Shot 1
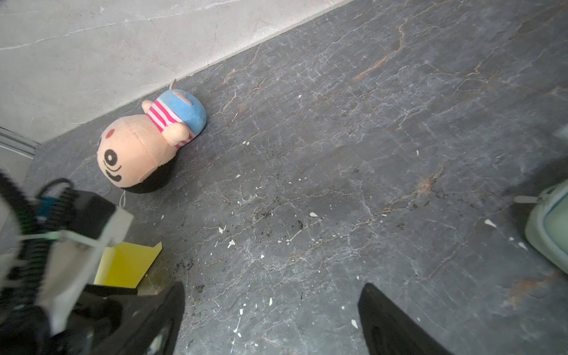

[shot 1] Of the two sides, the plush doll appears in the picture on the left.
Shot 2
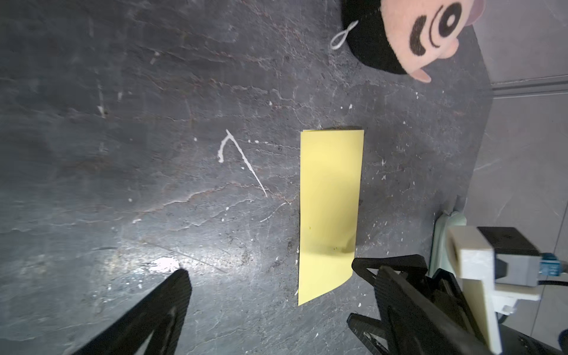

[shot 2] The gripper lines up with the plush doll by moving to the right.
